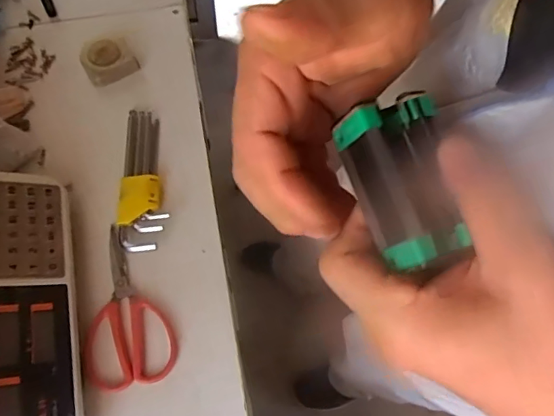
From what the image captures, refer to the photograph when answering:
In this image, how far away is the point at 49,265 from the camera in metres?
0.533

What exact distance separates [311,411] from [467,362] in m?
1.141

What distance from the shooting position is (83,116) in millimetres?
672

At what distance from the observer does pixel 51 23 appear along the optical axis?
0.729 metres

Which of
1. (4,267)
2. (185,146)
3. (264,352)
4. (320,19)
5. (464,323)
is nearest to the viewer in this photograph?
(320,19)

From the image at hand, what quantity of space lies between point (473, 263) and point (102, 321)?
0.449 metres

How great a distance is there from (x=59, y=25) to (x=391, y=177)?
678 mm

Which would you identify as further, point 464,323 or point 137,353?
point 137,353

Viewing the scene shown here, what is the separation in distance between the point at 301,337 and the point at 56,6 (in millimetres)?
986

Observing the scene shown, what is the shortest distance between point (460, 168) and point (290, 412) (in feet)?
3.798

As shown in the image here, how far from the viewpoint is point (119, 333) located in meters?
0.543

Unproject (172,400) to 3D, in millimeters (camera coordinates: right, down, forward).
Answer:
(-114, 210, 527)

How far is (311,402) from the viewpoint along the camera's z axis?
4.145 feet

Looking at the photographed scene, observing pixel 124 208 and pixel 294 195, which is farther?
pixel 124 208

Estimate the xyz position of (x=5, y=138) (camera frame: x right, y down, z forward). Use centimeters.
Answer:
(-35.7, -9.1, 62.4)

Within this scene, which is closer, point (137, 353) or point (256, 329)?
point (137, 353)

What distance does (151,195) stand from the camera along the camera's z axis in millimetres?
597

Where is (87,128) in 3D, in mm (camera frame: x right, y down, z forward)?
(-263, -110, 663)

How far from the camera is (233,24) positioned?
172.1 centimetres

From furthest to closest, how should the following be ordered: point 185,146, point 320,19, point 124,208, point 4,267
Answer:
1. point 185,146
2. point 124,208
3. point 4,267
4. point 320,19

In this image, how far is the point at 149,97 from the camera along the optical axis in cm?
67.6

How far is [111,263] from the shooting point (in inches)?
22.78

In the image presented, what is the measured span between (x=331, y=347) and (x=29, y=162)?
0.962 meters
